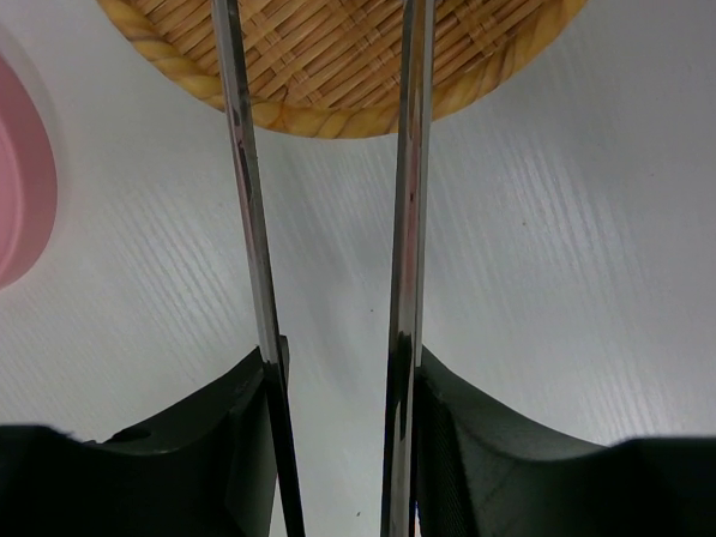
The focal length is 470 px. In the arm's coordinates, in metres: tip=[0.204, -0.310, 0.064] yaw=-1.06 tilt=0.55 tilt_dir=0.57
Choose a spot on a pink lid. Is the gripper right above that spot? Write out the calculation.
Pink lid: pixel (2, 185)
Spot straight below the gripper: (347, 293)
Gap right in the picture ≈ -0.126 m
Gap up in the picture ≈ 0.048 m
Picture right, in the arm's axes = (cos(yaw), sin(yaw)) = (cos(-1.06), sin(-1.06)) = (0.489, -0.872)
Picture up, in the arm's axes = (-sin(yaw), cos(yaw)) = (0.872, 0.489)
Move = gap right × picture right + gap up × picture up = -0.126 × (0.489, -0.872) + 0.048 × (0.872, 0.489) = (-0.020, 0.133) m
New position = tip + move = (0.204, -0.310) + (-0.020, 0.133) = (0.184, -0.177) m
Length of the move = √((-0.020)² + 0.133²) = 0.134 m
Lined up (within 0.02 m)? 0.134 ≥ 0.02, so no
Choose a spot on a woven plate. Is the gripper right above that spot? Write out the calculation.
Woven plate: pixel (323, 55)
Spot straight below the gripper: (347, 293)
Gap right in the picture ≈ -0.007 m
Gap up in the picture ≈ 0.089 m
Picture right, in the arm's axes = (cos(yaw), sin(yaw)) = (cos(-1.06), sin(-1.06)) = (0.489, -0.872)
Picture up, in the arm's axes = (-sin(yaw), cos(yaw)) = (0.872, 0.489)
Move = gap right × picture right + gap up × picture up = -0.007 × (0.489, -0.872) + 0.089 × (0.872, 0.489) = (0.074, 0.050) m
New position = tip + move = (0.204, -0.310) + (0.074, 0.050) = (0.278, -0.260) m
Length of the move = √(0.074² + 0.050²) = 0.089 m
Lined up (within 0.02 m)? 0.089 ≥ 0.02, so no
